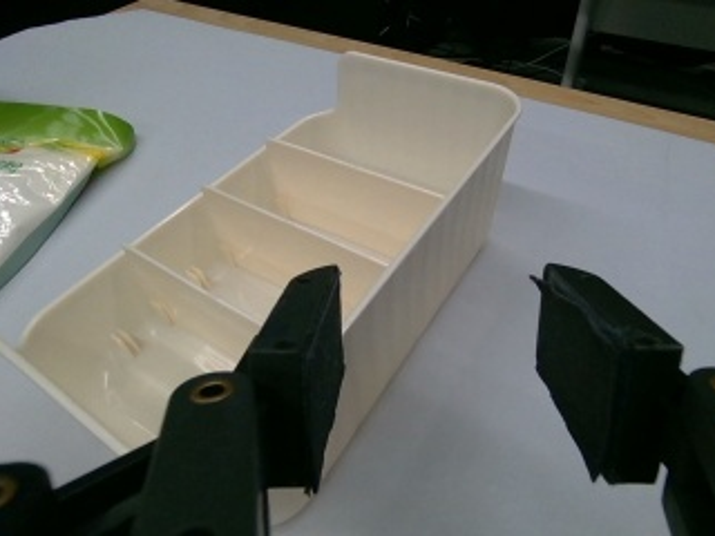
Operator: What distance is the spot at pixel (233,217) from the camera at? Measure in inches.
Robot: approximately 10.5 in
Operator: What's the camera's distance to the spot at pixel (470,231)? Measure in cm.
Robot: approximately 24.7 cm
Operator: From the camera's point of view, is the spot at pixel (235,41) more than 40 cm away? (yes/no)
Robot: yes
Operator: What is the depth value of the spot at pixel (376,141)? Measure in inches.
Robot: approximately 12.4 in
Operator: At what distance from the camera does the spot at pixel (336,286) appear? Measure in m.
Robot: approximately 0.094 m
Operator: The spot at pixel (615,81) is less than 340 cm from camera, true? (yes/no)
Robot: yes
